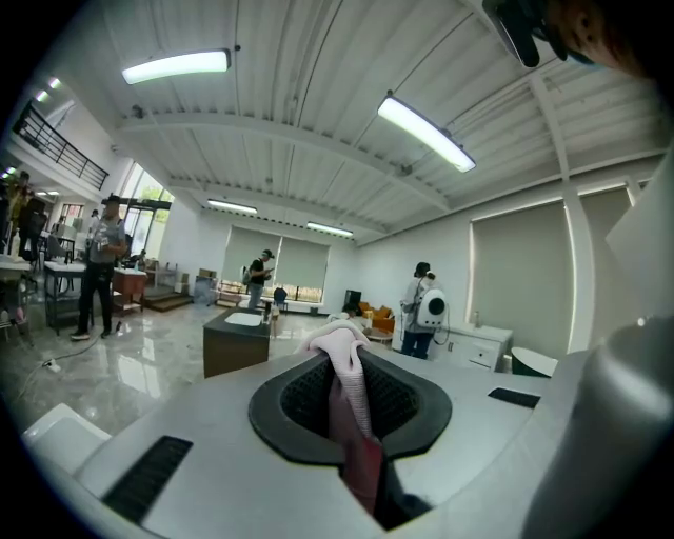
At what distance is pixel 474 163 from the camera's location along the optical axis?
118.7cm

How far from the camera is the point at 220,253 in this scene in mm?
3808

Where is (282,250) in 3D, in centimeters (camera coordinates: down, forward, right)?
(-55.4, 444.4, -175.2)

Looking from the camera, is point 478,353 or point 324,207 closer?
point 478,353

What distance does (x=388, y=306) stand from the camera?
397.7cm

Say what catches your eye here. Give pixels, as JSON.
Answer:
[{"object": "cloth", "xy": [339, 342]}]

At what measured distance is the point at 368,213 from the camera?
11.853 ft

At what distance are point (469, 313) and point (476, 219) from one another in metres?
1.599

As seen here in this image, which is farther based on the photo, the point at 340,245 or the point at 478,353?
the point at 340,245

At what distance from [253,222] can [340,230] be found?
2536mm

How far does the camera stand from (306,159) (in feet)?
6.758

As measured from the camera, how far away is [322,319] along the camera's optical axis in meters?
4.844

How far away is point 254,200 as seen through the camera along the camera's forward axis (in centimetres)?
302.4

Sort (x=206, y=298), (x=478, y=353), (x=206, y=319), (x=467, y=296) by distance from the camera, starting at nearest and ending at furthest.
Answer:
1. (x=478, y=353)
2. (x=467, y=296)
3. (x=206, y=319)
4. (x=206, y=298)

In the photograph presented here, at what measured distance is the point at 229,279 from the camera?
12.946 ft

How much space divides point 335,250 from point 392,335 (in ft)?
10.463

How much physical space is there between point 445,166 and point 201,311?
5599 mm

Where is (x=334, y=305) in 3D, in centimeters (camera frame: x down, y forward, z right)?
(117.5, 497.4, -27.4)
